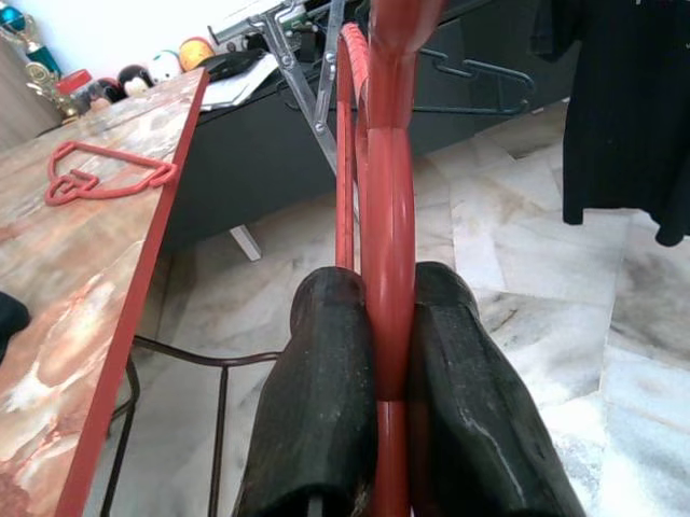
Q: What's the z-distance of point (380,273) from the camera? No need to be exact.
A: 0.08m.
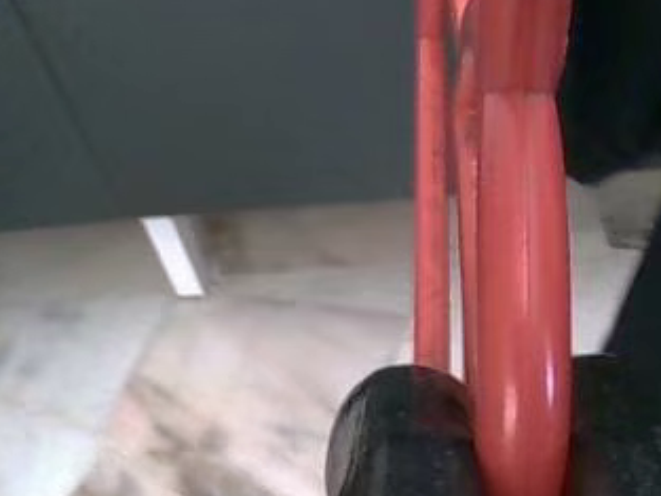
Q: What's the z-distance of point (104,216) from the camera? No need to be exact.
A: 0.88m.
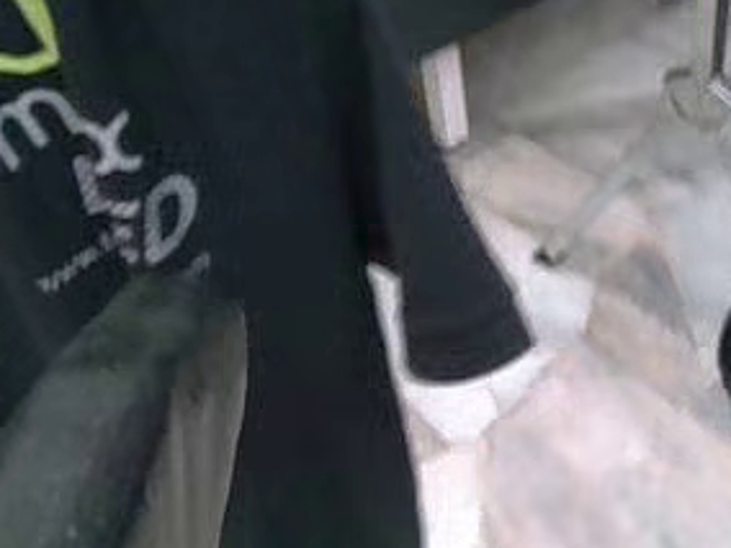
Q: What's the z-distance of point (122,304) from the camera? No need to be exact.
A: 0.09m.
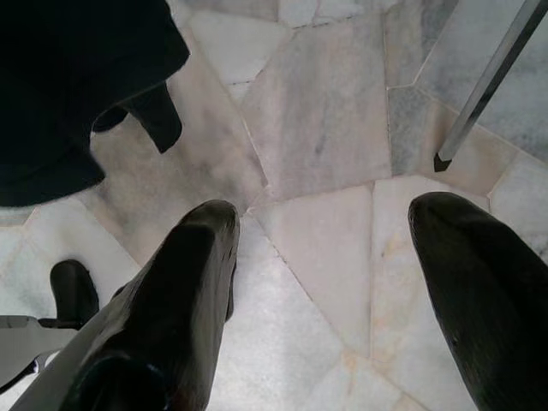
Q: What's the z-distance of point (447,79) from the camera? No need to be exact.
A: 0.62m.
